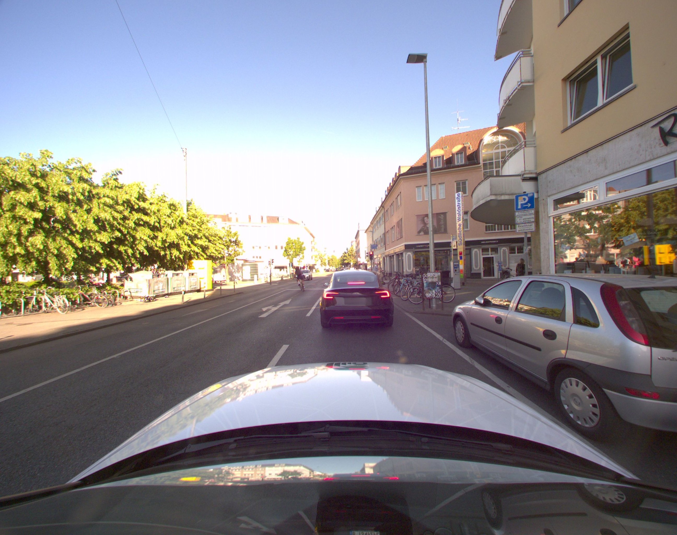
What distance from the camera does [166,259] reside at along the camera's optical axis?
1718 centimetres

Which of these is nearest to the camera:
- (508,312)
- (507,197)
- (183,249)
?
(508,312)

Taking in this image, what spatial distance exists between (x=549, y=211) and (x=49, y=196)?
19.6 metres

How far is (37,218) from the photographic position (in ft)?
31.5

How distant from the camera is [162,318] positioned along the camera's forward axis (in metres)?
9.25

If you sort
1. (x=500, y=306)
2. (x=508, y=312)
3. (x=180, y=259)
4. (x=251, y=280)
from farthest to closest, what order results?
(x=251, y=280), (x=180, y=259), (x=500, y=306), (x=508, y=312)

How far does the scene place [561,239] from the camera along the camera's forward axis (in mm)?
8153

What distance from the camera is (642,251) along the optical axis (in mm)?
5875

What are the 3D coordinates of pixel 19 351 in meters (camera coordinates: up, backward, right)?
(-1.91, -5.74, -7.33)

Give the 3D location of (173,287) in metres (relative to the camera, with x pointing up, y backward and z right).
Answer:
(-1.35, -16.07, -10.74)

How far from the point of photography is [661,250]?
5419mm

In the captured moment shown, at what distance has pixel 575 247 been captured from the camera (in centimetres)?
819

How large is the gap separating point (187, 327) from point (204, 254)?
1573cm

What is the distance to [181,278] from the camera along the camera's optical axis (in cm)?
1676

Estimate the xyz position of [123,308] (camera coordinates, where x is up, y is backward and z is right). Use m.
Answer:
(-1.91, -11.42, -9.91)

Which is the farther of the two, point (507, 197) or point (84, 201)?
point (84, 201)

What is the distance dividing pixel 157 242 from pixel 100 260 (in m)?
3.02

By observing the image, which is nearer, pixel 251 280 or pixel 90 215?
pixel 90 215

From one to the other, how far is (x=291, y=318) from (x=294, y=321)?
0.52 meters

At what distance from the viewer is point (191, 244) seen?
19.5 m

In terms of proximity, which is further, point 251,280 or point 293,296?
point 251,280

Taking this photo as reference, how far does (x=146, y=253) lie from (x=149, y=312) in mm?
5724

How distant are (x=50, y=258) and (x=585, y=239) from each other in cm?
1998
